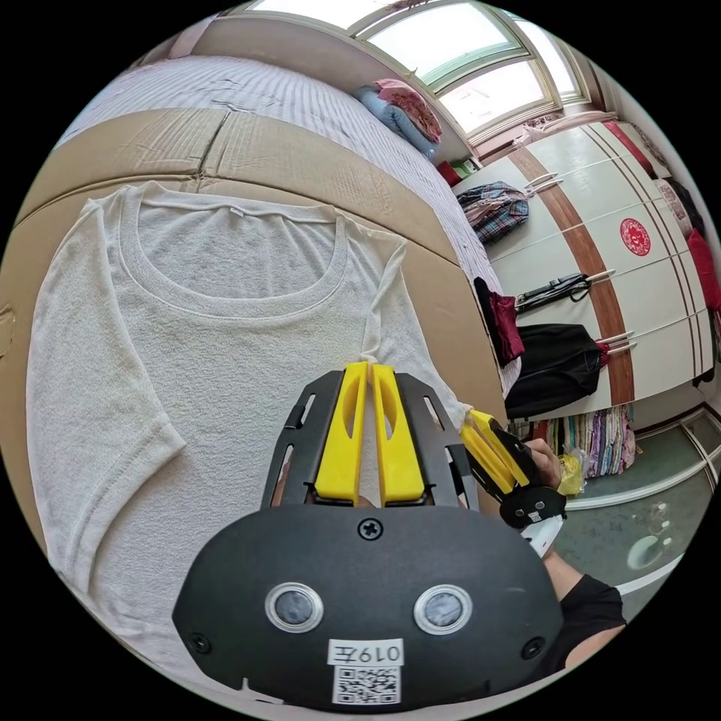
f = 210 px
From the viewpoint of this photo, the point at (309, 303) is 0.224 m away.
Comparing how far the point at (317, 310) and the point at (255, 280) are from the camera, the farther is the point at (317, 310).
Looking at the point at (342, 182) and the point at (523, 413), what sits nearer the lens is the point at (342, 182).
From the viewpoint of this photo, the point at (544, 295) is 1.507 m away.
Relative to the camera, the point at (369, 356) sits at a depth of 0.256 m.
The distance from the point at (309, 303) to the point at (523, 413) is 2.183 m.
